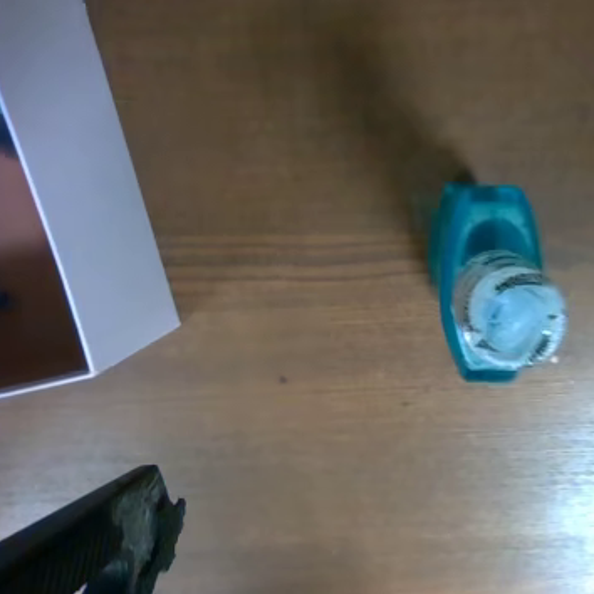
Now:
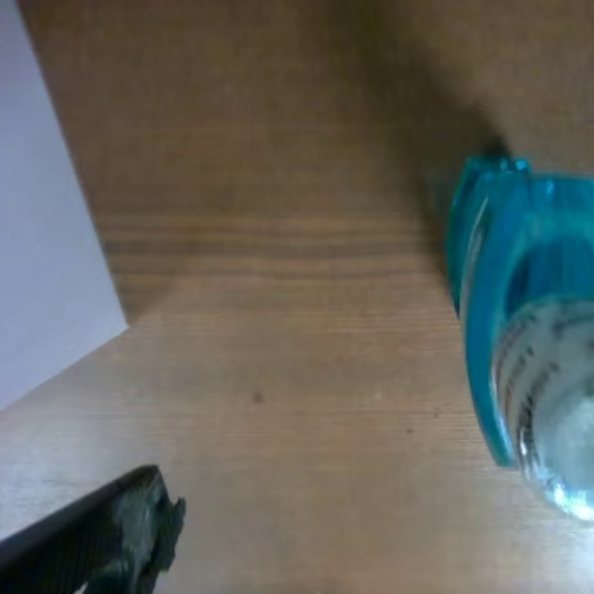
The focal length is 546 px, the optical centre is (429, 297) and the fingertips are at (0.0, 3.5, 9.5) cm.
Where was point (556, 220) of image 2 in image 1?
[489, 207]
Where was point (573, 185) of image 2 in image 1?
[502, 187]
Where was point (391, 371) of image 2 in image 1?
[390, 354]
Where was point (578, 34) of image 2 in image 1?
[521, 93]
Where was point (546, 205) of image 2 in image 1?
[481, 198]
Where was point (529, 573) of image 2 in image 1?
[509, 526]
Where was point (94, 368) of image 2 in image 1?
[152, 359]
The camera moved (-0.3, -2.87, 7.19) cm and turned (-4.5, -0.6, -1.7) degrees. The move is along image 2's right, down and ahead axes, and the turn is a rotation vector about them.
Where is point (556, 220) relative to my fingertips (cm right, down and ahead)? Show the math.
Match in image 1: (489, 207)
Lens distortion: small
With the camera's turn undone = (489, 207) rotated by (4.5, 0.6, 1.7) degrees = (499, 164)
Disparity in x = 499 − 556 = -57 px
Pixels from centre = 499 − 429 = 70 px
Depth = (focal length × move right − pixels from centre × move ahead) / disparity = (546 × (-0.3) − 70 × 7.19) / (-57) = (-163.8 − 503.3) / (-57) = -667.1 / (-57) = 11.7 cm
Right of the camera = (x − centre x) × depth / focal length = (556 − 429) × 11.7 / 546 = 2.7 cm
Down from the camera = (y − centre y) × depth / focal length = (220 − 297) × 11.7 / 546 = -1.6 cm
From the fingertips = (right, down, depth) − fingertips = (2.7, -1.6, 11.7) − (0.0, 3.5, 9.5) = (2.7, -5.1, 2.2) cm
Between the fingers? no
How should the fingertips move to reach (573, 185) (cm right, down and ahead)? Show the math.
Match in image 1: (502, 187)
Lens distortion: small
With the camera's turn undone = (502, 187) rotated by (4.5, 0.6, 1.7) degrees = (513, 144)
Disparity in x = 513 − 573 = -60 px
Pixels from centre = 513 − 429 = 84 px
Depth = (focal length × move right − pixels from centre × move ahead) / disparity = (546 × (-0.3) − 84 × 7.19) / (-60) = (-163.8 − 603.96) / (-60) = -767.76 / (-60) = 12.8 cm
Right of the camera = (x − centre x) × depth / focal length = (573 − 429) × 12.8 / 546 = 3.4 cm
Down from the camera = (y − centre y) × depth / focal length = (185 − 297) × 12.8 / 546 = -2.6 cm
From the fingertips = (right, down, depth) − fingertips = (3.4, -2.6, 12.8) − (0.0, 3.5, 9.5) = (3.4, -6.1, 3.3) cm
Between the fingers? no
